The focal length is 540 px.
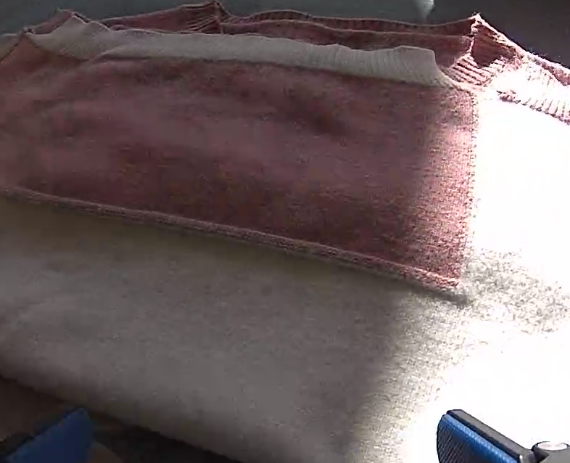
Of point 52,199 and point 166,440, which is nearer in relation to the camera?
point 166,440

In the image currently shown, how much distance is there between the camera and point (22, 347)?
205 millimetres

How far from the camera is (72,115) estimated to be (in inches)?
11.13

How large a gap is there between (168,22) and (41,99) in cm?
11.1

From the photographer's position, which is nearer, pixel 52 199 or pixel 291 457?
pixel 291 457

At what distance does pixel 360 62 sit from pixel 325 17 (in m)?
0.09

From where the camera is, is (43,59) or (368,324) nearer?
(368,324)

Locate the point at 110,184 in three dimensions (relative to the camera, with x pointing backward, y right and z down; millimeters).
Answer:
(-248, -82, -23)

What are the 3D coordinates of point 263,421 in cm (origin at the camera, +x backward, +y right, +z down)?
(-18.4, -0.7, 6.7)

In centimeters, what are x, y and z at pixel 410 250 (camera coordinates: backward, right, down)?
(-21.6, 5.1, 0.7)

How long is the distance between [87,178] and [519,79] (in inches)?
9.40

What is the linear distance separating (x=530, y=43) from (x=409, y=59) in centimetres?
11.4

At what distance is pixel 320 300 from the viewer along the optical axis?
0.21 m

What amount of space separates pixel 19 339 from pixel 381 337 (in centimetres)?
15.1

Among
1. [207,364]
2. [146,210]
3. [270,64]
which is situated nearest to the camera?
[207,364]

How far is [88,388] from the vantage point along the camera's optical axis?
0.20 metres

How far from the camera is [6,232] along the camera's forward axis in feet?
0.79

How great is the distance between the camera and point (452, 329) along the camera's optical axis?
19.9 centimetres

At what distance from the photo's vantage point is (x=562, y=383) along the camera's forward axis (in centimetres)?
18.4

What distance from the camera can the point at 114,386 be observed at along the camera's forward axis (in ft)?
0.64

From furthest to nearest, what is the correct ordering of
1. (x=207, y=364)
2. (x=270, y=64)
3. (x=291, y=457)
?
(x=270, y=64) > (x=207, y=364) > (x=291, y=457)

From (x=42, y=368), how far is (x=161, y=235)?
0.08 m

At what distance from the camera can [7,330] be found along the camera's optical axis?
0.696 ft
